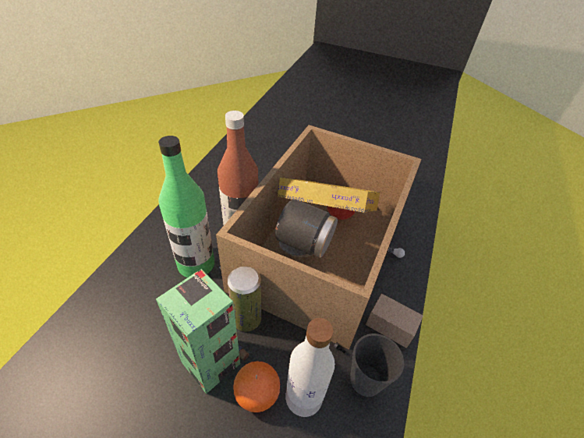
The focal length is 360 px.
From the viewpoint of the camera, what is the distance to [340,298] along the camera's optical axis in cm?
55.4

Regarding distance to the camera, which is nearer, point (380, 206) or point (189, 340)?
point (189, 340)

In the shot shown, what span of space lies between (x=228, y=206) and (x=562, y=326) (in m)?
1.608

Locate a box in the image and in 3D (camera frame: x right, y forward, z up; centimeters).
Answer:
(394, 320), at (18.1, 63.7, -17.9)

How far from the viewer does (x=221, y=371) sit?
0.575 m

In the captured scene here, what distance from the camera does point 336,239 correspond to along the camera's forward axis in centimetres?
82.0

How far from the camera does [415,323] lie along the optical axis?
636 mm

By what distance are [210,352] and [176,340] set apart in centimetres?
5.5

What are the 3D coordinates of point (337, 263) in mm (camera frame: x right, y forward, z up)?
(96, 773, -96)

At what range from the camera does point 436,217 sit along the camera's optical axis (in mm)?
892

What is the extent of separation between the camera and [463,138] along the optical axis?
8.298 feet

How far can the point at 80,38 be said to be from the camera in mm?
2241

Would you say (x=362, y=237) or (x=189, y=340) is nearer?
(x=189, y=340)

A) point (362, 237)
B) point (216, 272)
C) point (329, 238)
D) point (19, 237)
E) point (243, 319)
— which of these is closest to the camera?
point (243, 319)

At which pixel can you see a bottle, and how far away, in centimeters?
(310, 369), 45.5 centimeters

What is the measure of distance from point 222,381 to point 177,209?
0.293 meters

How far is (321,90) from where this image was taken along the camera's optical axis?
4.321 feet

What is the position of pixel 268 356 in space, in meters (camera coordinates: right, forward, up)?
(-0.041, 0.629, -0.239)

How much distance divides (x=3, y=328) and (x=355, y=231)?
144.0cm

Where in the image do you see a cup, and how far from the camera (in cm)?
(375,364), 61.3 cm
